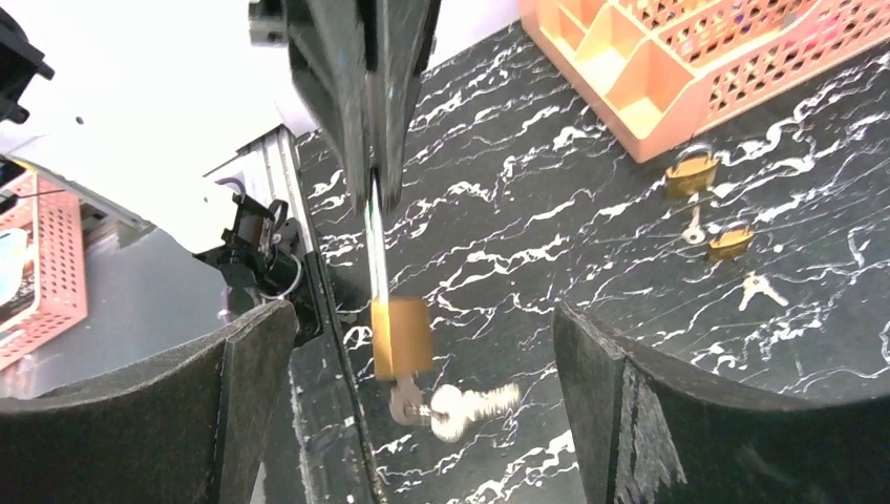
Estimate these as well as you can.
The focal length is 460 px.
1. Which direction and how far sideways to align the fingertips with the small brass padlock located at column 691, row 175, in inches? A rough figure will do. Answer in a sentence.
To be in line with the small brass padlock located at column 691, row 175, the fingertips should slide 10 in to the right.
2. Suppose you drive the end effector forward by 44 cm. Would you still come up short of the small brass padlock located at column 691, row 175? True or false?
False.
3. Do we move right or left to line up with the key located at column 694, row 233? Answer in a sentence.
Relative to the end effector, the key located at column 694, row 233 falls on the right.
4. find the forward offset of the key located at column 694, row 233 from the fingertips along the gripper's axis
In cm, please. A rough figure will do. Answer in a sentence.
Along the gripper's pointing direction, the key located at column 694, row 233 lies ahead of the fingertips by 23 cm.
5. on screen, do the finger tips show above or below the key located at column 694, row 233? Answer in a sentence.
In the photo, the finger tips are below the key located at column 694, row 233.
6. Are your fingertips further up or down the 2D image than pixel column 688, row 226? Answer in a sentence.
The fingertips are further down in the 2D image.
